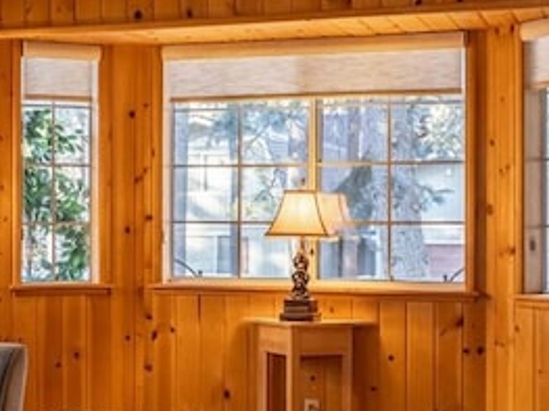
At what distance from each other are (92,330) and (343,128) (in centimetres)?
156

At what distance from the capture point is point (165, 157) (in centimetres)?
588

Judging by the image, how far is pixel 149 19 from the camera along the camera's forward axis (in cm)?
528

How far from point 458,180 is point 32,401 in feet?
7.46

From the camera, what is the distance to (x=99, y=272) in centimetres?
580

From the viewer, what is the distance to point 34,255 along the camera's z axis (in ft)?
18.8

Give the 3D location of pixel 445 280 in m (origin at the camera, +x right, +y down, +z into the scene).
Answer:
(0.79, 0.35, 5.68)

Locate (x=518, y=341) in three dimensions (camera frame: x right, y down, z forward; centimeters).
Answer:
(106, 60, 538)

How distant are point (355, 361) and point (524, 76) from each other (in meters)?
1.51

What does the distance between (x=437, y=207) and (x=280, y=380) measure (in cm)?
110

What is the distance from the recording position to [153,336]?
5800mm

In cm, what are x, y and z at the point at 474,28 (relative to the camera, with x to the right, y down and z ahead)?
(90, -80, 557)

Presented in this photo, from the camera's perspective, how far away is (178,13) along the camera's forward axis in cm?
526

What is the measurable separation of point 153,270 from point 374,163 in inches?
46.5

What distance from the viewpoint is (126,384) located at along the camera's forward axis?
5778 millimetres

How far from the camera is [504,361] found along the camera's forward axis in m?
5.47

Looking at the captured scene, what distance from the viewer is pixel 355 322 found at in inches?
221

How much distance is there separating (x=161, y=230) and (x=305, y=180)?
743 millimetres
